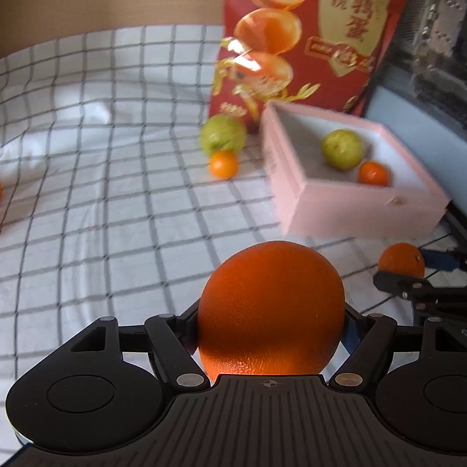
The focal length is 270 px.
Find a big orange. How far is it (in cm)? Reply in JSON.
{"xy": [271, 305], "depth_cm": 9.8}
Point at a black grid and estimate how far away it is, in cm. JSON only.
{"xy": [89, 187], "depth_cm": 25.0}
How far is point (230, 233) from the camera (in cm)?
24.8
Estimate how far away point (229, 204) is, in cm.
27.4
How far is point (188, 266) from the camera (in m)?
0.214
